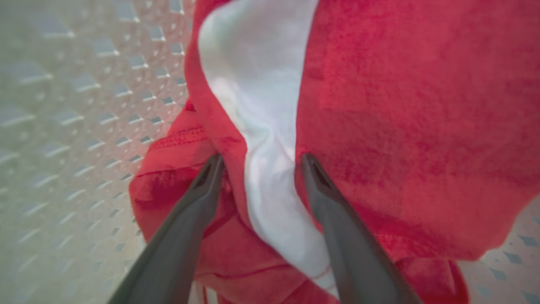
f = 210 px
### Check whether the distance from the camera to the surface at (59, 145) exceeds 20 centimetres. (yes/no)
no

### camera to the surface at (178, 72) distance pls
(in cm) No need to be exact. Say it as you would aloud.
ten centimetres

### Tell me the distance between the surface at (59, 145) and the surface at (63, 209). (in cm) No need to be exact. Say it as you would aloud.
three centimetres

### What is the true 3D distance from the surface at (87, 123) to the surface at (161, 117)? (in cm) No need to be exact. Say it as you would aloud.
four centimetres

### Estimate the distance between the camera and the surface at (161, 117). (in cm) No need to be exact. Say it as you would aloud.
eleven centimetres

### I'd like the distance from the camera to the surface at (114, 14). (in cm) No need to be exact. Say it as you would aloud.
six centimetres

